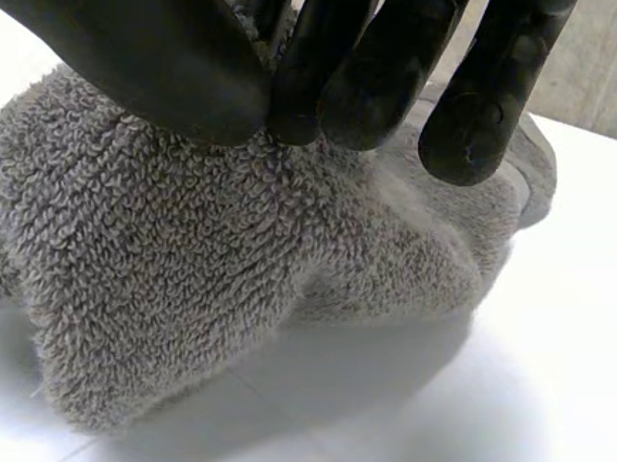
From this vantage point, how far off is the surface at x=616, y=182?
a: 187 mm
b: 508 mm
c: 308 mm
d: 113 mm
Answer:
b: 508 mm
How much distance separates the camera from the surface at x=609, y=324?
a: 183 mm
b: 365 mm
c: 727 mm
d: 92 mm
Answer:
b: 365 mm
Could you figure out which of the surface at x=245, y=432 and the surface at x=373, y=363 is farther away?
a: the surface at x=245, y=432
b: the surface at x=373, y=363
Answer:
b: the surface at x=373, y=363
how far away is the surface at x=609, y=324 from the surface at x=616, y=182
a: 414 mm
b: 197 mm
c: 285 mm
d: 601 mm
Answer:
b: 197 mm
